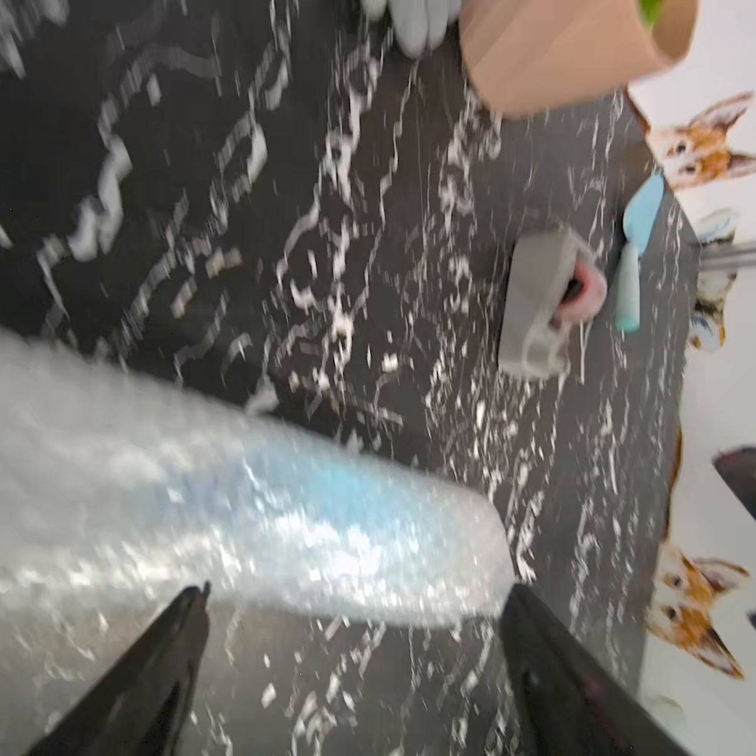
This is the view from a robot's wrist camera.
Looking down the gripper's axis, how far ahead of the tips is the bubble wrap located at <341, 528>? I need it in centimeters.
8.4
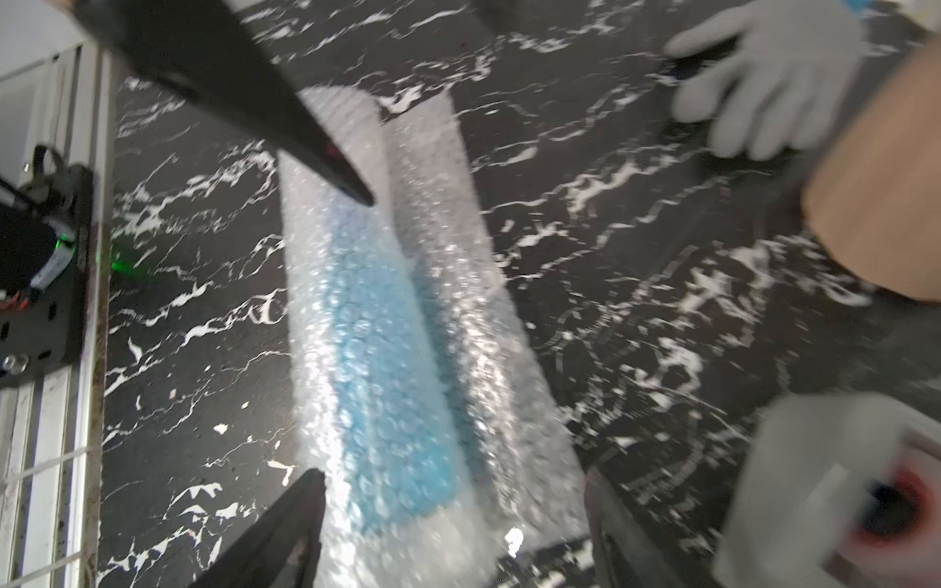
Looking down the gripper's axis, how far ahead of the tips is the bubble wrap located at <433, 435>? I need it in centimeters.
5.6
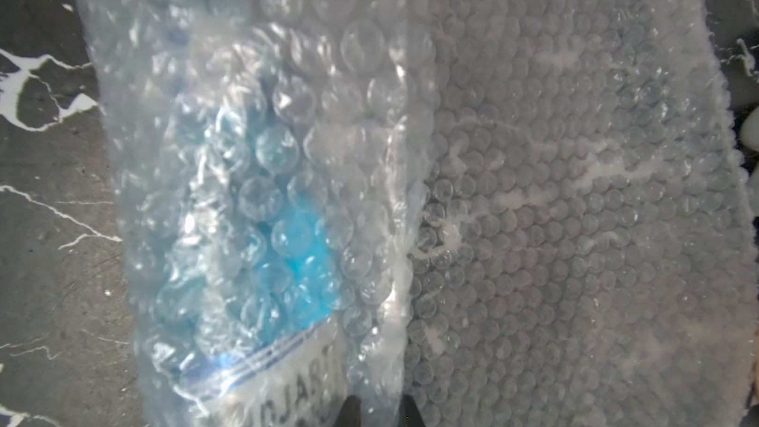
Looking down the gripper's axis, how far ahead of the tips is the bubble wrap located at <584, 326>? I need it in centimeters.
5.4
